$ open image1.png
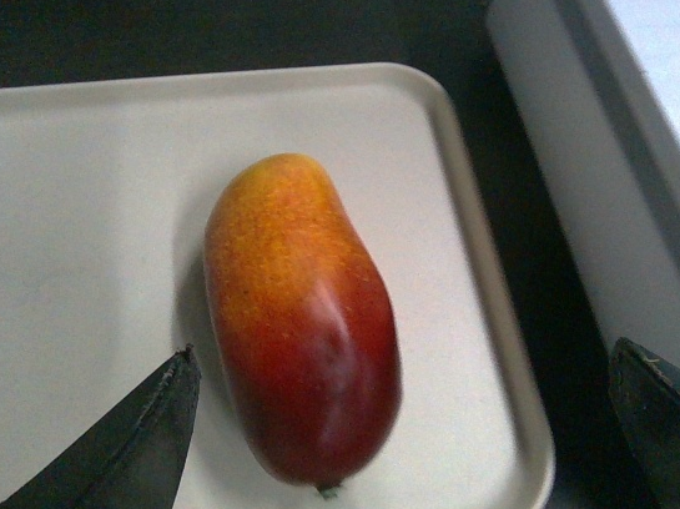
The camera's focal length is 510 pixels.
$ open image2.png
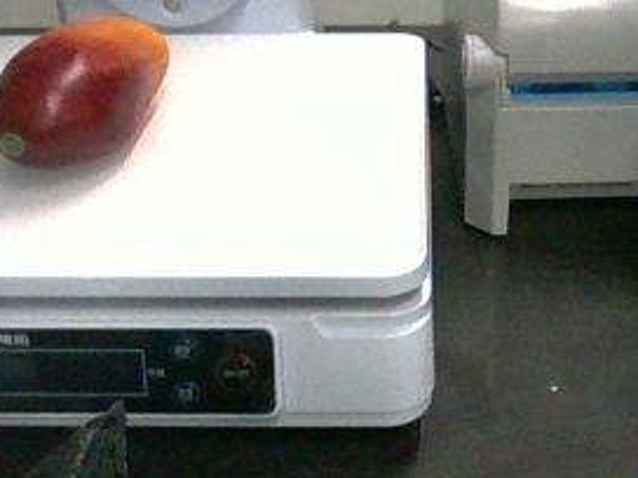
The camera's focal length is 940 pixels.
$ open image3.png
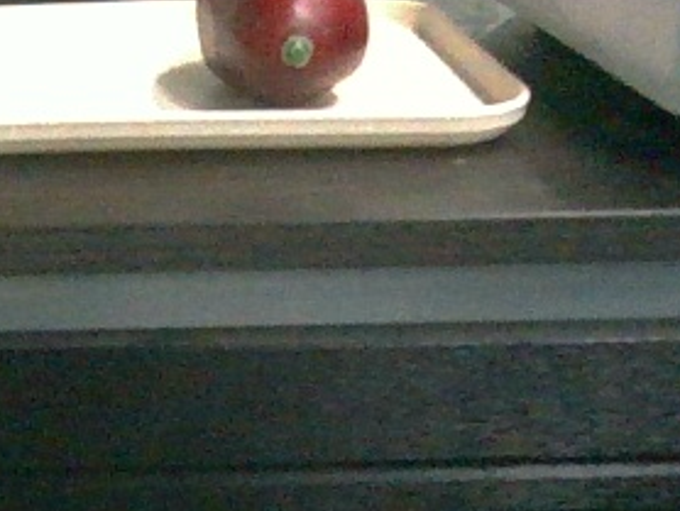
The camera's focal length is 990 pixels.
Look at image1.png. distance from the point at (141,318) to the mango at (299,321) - 4 inches
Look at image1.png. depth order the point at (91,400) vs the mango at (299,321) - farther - the point at (91,400)
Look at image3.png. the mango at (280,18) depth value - 14 inches
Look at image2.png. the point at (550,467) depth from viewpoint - 15 inches
